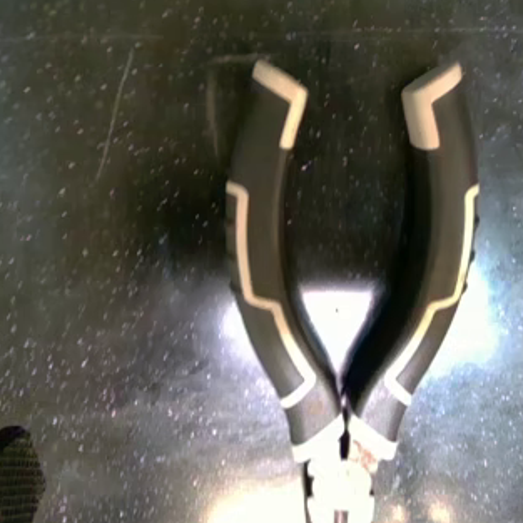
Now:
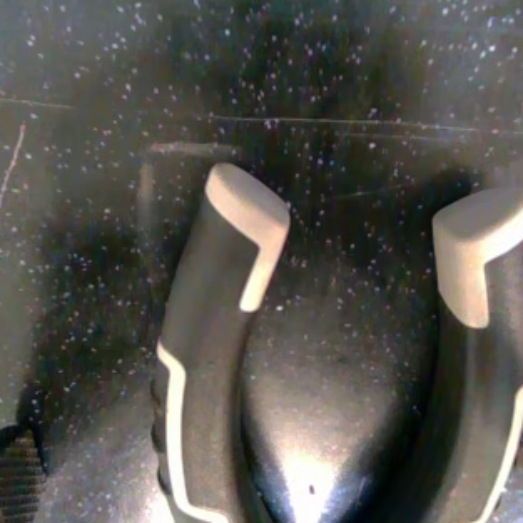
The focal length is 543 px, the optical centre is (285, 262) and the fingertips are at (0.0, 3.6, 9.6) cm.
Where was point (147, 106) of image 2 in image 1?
[210, 32]
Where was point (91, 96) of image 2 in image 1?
[173, 28]
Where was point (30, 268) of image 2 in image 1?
[136, 151]
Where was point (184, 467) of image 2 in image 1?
[249, 268]
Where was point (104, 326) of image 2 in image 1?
[186, 190]
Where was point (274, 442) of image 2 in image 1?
[307, 274]
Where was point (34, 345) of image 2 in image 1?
[138, 208]
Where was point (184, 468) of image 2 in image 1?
[249, 269]
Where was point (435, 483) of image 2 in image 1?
[419, 275]
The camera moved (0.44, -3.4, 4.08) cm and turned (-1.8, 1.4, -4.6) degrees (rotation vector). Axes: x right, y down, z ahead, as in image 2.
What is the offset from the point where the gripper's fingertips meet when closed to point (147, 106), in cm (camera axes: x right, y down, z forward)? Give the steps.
Match in image 1: (210, 32)
Lens distortion: small
Corrected for the turn = (210, 32) rotated by (1.8, -1.4, 4.6) degrees = (215, 5)
Parallax in y = 5 − 106 = -101 px
Pixels from centre = 5 − 262 = -257 px
Depth = (focal length × move down − pixels from centre × move ahead) ÷ parallax = (543 × (-3.4) − (-257) × 4.08) ÷ (-101) = (-1846.2 − (-1048.56)) ÷ (-101) = -797.64 ÷ (-101) = 7.9 cm
Right of the camera = (x − centre x) × depth ÷ focal length = (147 − 285) × 7.9 ÷ 543 = -2.0 cm
Down from the camera = (y − centre y) × depth ÷ focal length = (106 − 262) × 7.9 ÷ 543 = -2.3 cm
From the fingertips = (right, down, depth) − fingertips = (-2.0, -2.3, 7.9) − (0.0, 3.6, 9.6) = (-2.0, -5.9, -1.7) cm
Would closing now pinch that exact spot? no
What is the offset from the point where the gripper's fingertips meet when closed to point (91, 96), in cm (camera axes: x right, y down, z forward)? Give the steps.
Match in image 1: (173, 28)
Lens distortion: small
Corrected for the turn = (173, 28) rotated by (1.8, -1.4, 4.6) degrees = (178, -3)
Parallax in y = -3 − 96 = -99 px
Pixels from centre = -3 − 262 = -265 px
Depth = (focal length × move down − pixels from centre × move ahead) ÷ parallax = (543 × (-3.4) − (-265) × 4.08) ÷ (-99) = (-1846.2 − (-1081.2)) ÷ (-99) = -765 ÷ (-99) = 7.7 cm
Right of the camera = (x − centre x) × depth ÷ focal length = (91 − 285) × 7.7 ÷ 543 = -2.8 cm
Down from the camera = (y − centre y) × depth ÷ focal length = (96 − 262) × 7.7 ÷ 543 = -2.4 cm
From the fingertips = (right, down, depth) − fingertips = (-2.8, -2.4, 7.7) − (0.0, 3.6, 9.6) = (-2.8, -6.0, -1.9) cm
Would closing now pinch that exact spot? no
